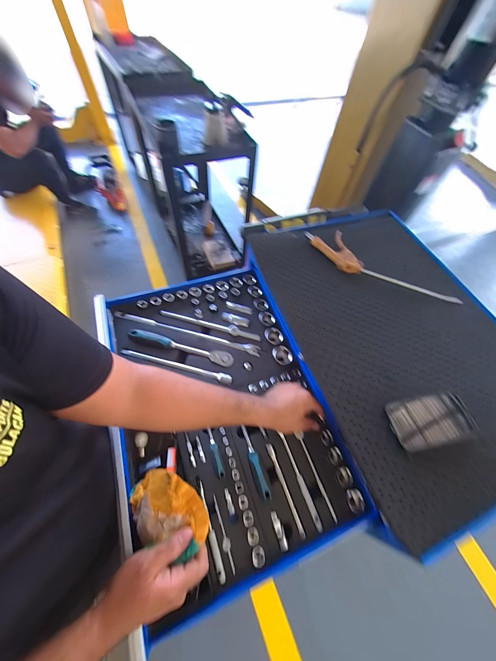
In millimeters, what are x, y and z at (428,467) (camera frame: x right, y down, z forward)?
(294, 223, 381)

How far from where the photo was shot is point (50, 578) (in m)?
0.24

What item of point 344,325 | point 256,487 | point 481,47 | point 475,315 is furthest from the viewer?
point 481,47

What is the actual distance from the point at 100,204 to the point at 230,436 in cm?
265.8

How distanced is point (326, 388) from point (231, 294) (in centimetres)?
32.9

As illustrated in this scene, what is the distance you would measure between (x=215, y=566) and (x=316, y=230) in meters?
0.75

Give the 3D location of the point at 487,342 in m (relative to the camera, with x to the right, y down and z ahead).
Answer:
(0.546, 0.027, 0.533)

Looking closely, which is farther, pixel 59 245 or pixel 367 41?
pixel 59 245

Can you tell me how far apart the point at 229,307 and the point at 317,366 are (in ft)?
0.88

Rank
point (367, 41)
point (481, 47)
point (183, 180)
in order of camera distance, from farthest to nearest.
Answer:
point (183, 180), point (367, 41), point (481, 47)

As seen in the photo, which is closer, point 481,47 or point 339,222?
point 339,222

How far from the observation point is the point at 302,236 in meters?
0.63

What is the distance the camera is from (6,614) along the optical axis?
0.641 ft

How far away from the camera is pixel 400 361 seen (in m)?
0.48

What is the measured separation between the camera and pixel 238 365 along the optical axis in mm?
531

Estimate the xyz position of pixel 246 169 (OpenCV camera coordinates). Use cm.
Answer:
(-1.3, -153.4, 223.1)

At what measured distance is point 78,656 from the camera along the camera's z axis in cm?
24.8

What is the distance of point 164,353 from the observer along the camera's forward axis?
529 mm

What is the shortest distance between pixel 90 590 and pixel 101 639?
11.7cm

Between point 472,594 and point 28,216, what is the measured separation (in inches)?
158.36

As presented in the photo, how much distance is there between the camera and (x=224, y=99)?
3.662ft

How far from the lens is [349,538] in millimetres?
1938

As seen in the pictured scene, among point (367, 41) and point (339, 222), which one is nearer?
point (339, 222)
